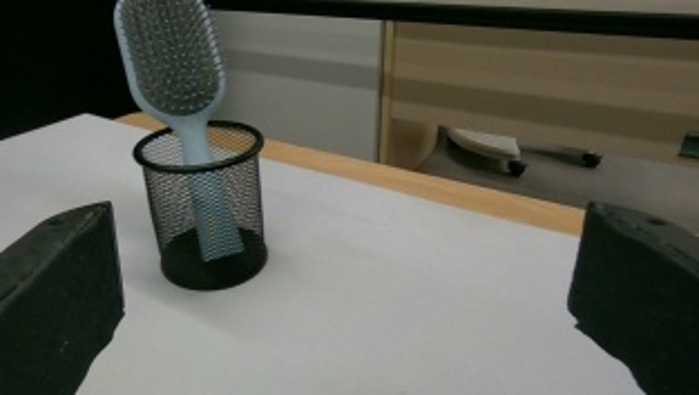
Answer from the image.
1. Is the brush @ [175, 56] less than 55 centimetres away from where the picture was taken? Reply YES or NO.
YES.
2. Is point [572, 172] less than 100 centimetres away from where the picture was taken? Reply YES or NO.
NO.
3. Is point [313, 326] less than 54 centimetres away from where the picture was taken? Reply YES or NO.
YES.
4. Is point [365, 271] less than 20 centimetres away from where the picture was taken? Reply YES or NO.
NO.
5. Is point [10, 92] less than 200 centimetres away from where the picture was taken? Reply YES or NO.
YES.
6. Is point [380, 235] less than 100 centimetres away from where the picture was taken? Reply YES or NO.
YES.
